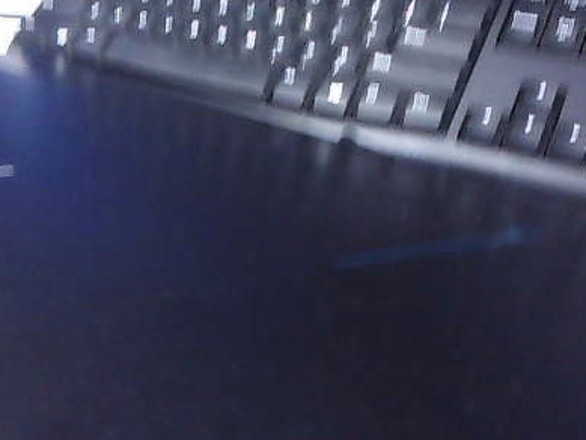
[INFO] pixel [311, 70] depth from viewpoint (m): 0.356
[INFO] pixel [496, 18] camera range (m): 0.340
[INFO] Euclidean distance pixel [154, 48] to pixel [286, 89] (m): 0.095
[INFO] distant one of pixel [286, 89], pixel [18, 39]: pixel [18, 39]
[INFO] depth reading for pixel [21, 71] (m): 0.410
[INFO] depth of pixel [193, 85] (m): 0.378
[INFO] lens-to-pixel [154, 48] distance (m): 0.399
